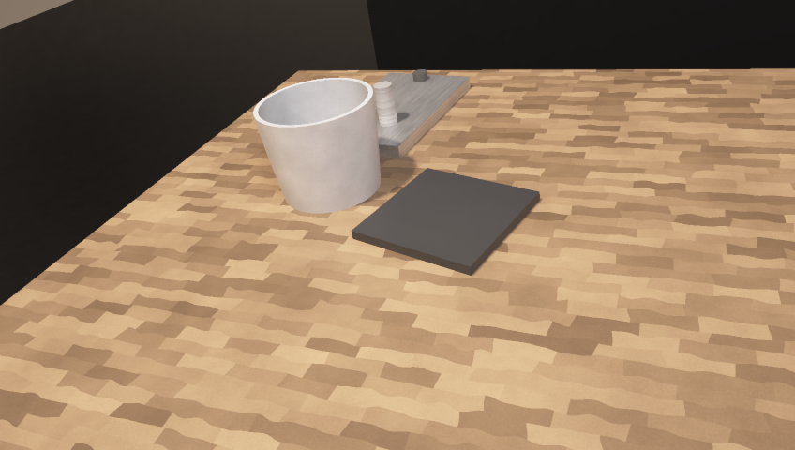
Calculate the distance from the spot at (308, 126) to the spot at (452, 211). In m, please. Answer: 0.112
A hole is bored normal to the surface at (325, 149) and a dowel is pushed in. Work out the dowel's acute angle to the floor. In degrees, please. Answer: 4
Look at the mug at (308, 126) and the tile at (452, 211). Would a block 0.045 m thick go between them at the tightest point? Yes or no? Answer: No.
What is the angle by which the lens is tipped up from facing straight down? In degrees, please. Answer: 57
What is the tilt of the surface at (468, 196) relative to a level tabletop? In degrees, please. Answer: 0
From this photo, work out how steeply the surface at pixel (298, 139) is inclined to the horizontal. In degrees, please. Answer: 88
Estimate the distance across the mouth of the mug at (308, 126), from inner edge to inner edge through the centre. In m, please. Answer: 0.080
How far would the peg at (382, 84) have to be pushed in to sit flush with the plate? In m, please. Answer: 0.035
